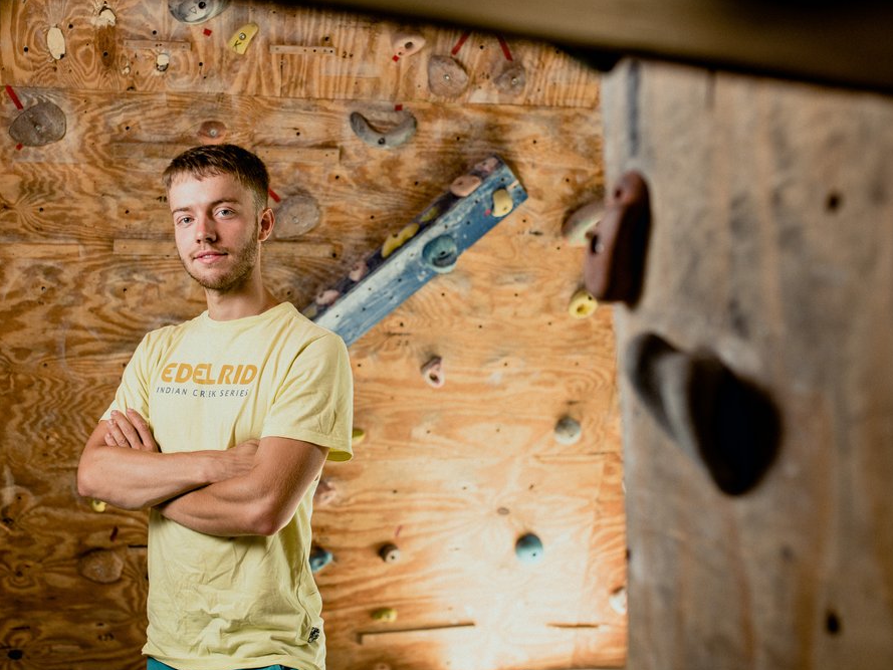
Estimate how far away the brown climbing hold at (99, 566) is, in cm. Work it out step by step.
Opposite edges: (79, 566), (124, 566)
Real span ~ 16.0 cm
Span in pixels = 124 - 79 = 45 px
Focal length ~ 730 px
Depth = focal length * real span / span in pixels = 730 * 16.0 / 45 = 259.6 cm
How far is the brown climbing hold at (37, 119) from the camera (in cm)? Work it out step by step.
Opposite edges: (9, 126), (66, 126)
Real span ~ 17.3 cm
Span in pixels = 66 - 9 = 57 px
Depth = focal length * real span / span in pixels = 730 * 17.3 / 57 = 221.6 cm
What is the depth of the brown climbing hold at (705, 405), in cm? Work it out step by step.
Opposite edges: (636, 336), (765, 476)
Real span ~ 10.5 cm
Span in pixels = sqrt((765 - 636)**2 + (476 - 336)**2) = 190 px
Depth = focal length * real span / span in pixels = 730 * 10.5 / 190 = 40.3 cm
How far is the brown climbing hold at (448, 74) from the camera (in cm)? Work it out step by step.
Opposite edges: (448, 55), (448, 98)
Real span ~ 13.1 cm
Span in pixels = 98 - 55 = 43 px
Depth = focal length * real span / span in pixels = 730 * 13.1 / 43 = 222.4 cm
